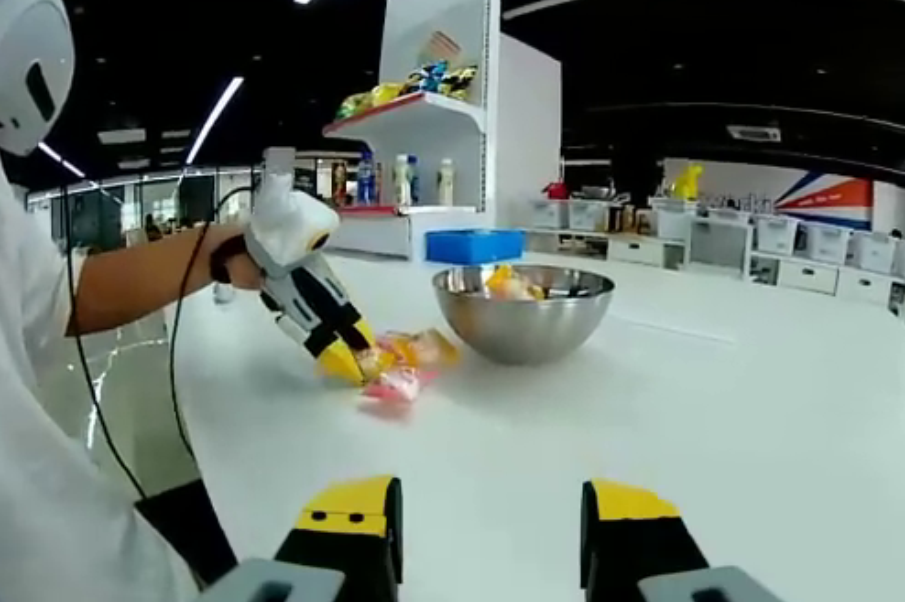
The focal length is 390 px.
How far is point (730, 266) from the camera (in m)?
2.086
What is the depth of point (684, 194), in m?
2.236
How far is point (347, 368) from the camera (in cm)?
33.8
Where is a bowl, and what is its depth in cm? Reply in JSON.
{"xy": [512, 332], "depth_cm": 35.1}
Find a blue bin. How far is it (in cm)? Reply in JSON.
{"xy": [451, 247], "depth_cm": 111.3}
